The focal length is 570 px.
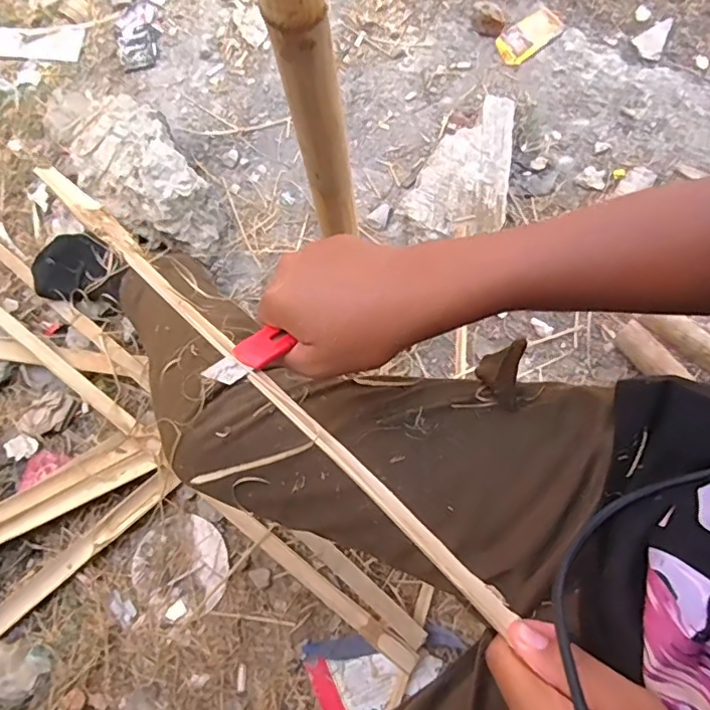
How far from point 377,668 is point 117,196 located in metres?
0.71

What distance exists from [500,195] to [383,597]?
54.7 cm

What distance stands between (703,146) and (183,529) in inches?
35.80

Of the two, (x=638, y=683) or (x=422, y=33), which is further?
(x=422, y=33)

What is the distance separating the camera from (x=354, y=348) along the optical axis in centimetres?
34.7

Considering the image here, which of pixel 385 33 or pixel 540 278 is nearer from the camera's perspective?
pixel 540 278

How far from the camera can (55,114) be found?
37.30 inches

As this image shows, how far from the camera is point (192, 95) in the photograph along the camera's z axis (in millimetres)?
964

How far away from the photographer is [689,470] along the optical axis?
328 mm

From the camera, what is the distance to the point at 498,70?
3.000 ft

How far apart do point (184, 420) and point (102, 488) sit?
0.36 metres

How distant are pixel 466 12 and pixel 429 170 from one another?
0.38m

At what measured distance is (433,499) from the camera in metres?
0.38

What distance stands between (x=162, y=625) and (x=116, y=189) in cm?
59.1

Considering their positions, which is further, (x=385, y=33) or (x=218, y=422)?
(x=385, y=33)

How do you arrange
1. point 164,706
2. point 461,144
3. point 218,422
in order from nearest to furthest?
point 218,422 → point 164,706 → point 461,144

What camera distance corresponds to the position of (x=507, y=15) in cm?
92.6

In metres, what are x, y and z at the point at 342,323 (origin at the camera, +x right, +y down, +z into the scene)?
(-0.008, -0.019, 0.343)

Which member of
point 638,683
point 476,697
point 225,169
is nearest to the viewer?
point 638,683

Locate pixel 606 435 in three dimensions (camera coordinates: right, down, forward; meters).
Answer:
(0.160, 0.051, 0.360)

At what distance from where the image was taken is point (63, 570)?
27.77 inches

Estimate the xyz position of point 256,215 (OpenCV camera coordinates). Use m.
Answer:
(-0.151, -0.215, 0.876)

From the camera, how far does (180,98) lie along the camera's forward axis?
96.2 cm
